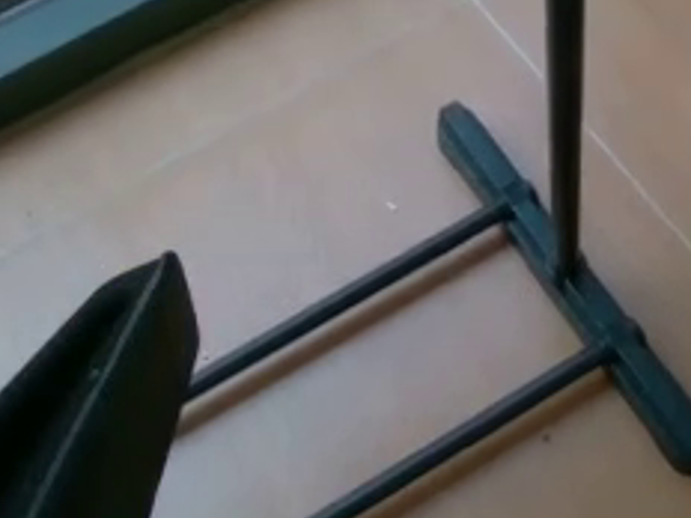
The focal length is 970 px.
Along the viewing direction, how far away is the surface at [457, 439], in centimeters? 75.9 cm.
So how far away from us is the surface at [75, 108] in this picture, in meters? 1.016 m.
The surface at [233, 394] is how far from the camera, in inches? 32.9 in.
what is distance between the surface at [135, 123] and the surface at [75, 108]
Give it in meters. 0.066 m.
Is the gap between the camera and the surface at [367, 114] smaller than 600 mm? No.
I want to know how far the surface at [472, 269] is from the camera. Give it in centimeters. 84.7 cm.
